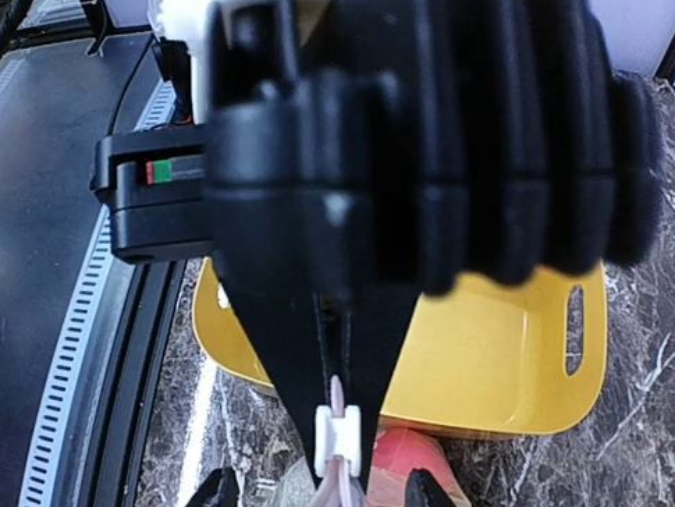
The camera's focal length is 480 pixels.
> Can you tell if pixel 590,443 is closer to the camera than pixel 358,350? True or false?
False
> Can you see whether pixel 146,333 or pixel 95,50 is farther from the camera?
pixel 95,50
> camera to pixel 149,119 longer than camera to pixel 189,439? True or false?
True
